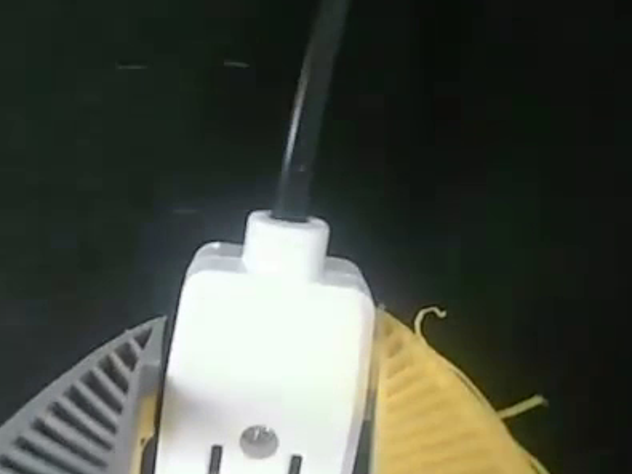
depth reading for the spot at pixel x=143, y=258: 15.3 centimeters
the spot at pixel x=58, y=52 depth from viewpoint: 13.9 centimeters
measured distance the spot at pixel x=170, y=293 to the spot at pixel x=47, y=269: 2.7 centimeters
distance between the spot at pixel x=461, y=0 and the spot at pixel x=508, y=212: 4.4 centimeters
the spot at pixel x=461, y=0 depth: 14.2 centimeters
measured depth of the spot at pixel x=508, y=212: 15.5 centimeters
